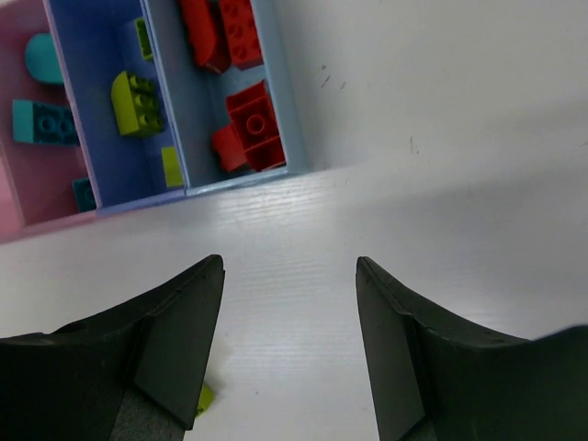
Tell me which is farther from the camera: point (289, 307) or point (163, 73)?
point (289, 307)

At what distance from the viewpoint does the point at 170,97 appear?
242 millimetres

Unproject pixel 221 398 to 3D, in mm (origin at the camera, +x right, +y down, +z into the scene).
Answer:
(-76, 172, 341)

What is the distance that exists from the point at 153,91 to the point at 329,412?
323 mm

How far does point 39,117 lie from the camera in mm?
282

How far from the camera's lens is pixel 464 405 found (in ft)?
0.18

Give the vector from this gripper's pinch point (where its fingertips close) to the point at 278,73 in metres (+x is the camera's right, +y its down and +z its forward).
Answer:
(-0.011, -0.121, 0.105)

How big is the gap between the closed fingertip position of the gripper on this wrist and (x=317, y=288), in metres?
0.17

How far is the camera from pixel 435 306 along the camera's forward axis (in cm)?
9.3

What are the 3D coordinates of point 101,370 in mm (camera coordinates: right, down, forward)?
(-35, 26, 61)

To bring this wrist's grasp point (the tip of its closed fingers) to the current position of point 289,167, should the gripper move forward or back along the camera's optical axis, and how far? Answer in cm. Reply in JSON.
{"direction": "forward", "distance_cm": 8.3}

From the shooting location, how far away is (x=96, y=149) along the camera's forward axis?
0.27 metres

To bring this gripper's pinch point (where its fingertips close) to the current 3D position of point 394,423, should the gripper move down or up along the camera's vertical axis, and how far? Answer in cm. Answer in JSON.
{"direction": "down", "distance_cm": 3.1}

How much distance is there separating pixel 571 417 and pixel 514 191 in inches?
10.67

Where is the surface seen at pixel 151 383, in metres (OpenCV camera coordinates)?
(-0.034, 0.038, 0.081)

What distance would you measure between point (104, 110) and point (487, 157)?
299 mm

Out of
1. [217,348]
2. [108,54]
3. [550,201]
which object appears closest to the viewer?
[550,201]

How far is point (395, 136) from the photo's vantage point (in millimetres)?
282

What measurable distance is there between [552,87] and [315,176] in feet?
0.60

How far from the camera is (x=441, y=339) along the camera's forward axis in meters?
0.07

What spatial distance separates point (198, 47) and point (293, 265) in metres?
0.19

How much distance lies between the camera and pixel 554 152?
26.0 cm

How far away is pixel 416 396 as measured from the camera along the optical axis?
70 millimetres

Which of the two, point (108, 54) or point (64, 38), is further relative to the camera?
point (108, 54)

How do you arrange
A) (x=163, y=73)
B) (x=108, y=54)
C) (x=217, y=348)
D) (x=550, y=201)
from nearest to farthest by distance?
(x=163, y=73)
(x=550, y=201)
(x=108, y=54)
(x=217, y=348)

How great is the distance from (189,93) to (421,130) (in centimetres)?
17.8

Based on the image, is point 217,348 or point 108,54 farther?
point 217,348
